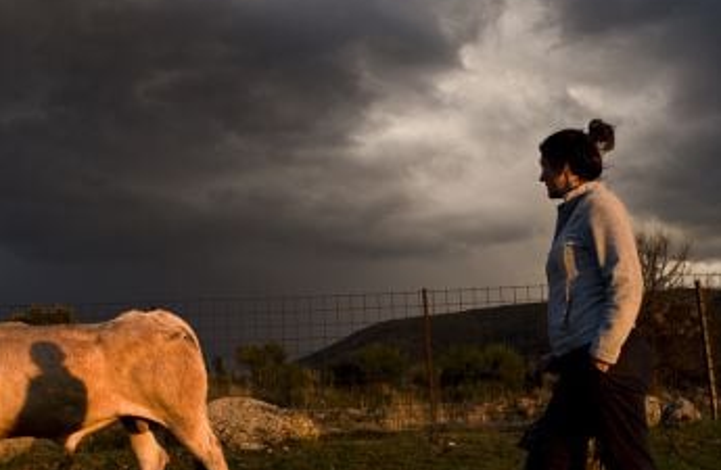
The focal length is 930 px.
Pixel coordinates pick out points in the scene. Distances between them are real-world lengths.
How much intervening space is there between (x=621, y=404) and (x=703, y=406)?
16149 millimetres

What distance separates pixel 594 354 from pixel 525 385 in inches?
941

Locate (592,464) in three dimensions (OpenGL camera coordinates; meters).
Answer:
(1.11, -1.10, -4.43)

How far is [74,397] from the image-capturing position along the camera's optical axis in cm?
819

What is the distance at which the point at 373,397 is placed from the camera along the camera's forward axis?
20677mm

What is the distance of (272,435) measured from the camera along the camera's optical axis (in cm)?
1279

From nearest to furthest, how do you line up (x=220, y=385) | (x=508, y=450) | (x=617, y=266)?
(x=617, y=266), (x=508, y=450), (x=220, y=385)

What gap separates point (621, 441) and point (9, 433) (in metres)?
6.20

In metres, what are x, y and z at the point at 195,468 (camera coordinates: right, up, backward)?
(-1.97, -2.80, -11.00)

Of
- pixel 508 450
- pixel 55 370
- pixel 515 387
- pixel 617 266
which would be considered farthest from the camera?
pixel 515 387

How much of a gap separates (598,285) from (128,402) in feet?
17.4

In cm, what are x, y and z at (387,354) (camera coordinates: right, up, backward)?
(93, -411, -3183)

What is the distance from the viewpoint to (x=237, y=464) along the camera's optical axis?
11205 millimetres

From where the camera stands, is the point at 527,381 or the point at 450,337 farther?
the point at 450,337

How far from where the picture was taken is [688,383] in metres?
23.5

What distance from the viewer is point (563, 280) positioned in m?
4.41

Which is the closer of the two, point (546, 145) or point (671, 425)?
point (546, 145)

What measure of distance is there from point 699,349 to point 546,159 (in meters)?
20.1

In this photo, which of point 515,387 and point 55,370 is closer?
point 55,370

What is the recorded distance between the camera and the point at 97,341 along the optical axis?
8.38 m

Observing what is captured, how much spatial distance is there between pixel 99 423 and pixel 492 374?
2267 cm

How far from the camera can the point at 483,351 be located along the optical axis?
104ft

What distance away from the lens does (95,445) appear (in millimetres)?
12868
